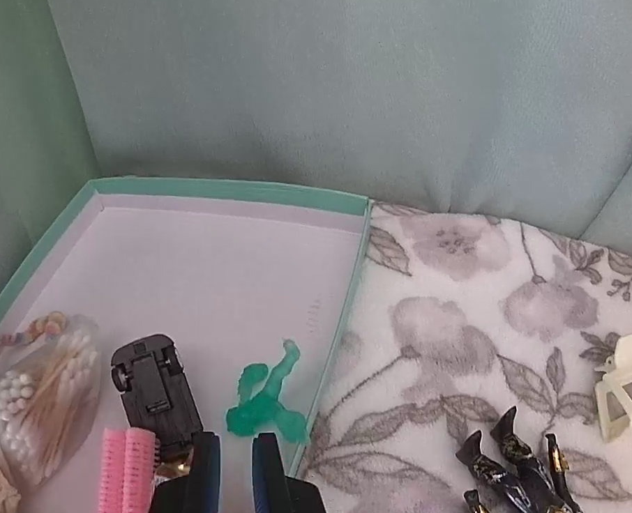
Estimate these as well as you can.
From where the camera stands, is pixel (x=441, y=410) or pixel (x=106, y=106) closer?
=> Pixel (x=441, y=410)
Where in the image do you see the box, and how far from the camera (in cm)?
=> (x=153, y=188), 31.7 centimeters
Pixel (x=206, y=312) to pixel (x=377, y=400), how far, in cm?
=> About 11.5 centimeters
